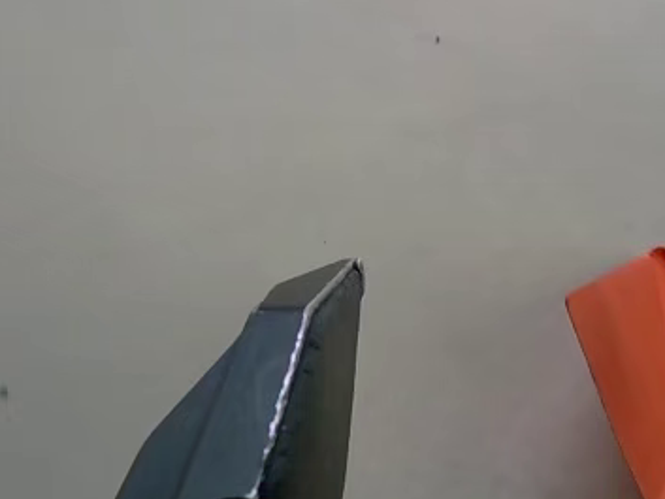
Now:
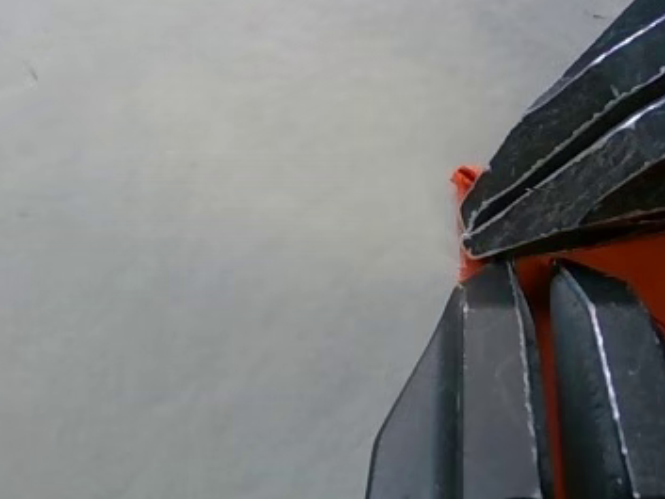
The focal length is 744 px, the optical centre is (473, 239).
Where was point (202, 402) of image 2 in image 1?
[540, 345]
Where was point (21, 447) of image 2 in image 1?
[442, 330]
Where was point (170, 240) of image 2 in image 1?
[529, 248]
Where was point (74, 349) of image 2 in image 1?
[473, 288]
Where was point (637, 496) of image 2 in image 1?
on the gripper
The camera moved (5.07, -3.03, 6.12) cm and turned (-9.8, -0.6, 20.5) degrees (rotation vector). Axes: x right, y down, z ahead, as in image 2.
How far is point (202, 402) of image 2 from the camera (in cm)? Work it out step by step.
Same point in image 1: (540, 345)
Lens distortion: small
With the camera's turn undone = (540, 345) rotated by (9.8, 0.6, -20.5) degrees = (557, 188)
Parallax in x = 557 - 202 = 355 px
Pixels from centre = 557 - 473 = 84 px
Depth = (focal length × move right - pixels from centre × move ahead) / parallax = (744 × 5.07 - 84 × 6.12) / 355 = (3772.08 - 514.08) / 355 = 3258 / 355 = 9.2 cm
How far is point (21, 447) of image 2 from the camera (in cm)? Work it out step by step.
Same point in image 1: (442, 330)
Lens distortion: too large to triangulate
Estimated depth ≈ 8.6 cm
